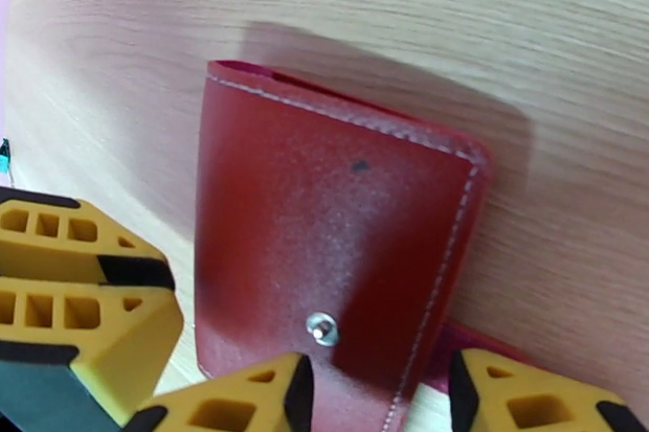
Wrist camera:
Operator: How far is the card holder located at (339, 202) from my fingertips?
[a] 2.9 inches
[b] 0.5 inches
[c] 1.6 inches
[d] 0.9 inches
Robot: c
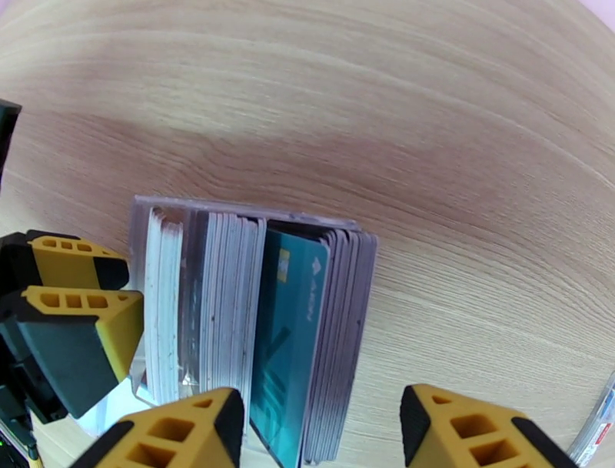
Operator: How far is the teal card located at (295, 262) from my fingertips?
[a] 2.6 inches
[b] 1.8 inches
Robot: b
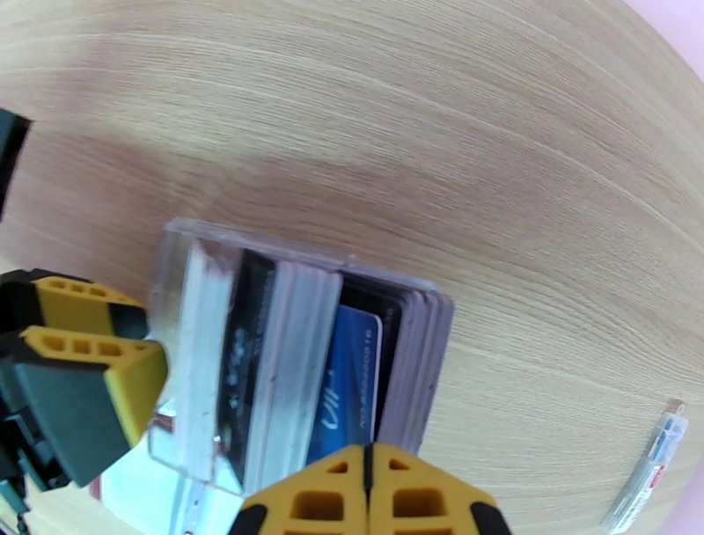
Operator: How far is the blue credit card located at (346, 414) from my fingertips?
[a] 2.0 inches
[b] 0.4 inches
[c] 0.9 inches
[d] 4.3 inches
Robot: c
